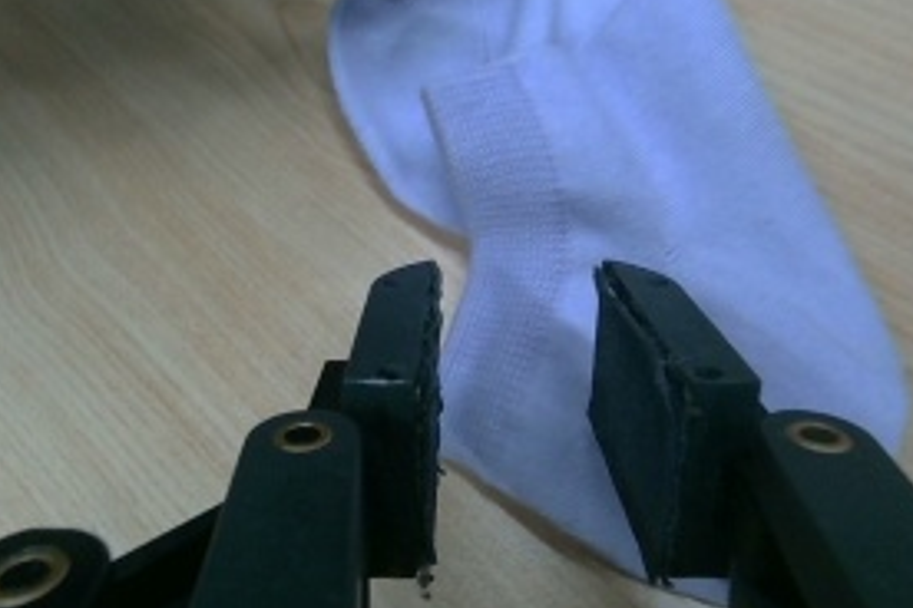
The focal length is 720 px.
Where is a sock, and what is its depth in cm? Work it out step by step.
Pixel: (593, 150)
Opposite edges: (459, 301), (789, 138)
Size in the image = √((789 - 459)² + (301 - 138)²) = 368 px
Real size ≈ 6.1 cm
Distance = focal length · real size / size in the image = 720 · 6.1 / 368 = 11.9 cm
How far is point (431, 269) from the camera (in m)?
0.10
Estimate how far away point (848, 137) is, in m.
0.14
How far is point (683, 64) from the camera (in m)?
0.13
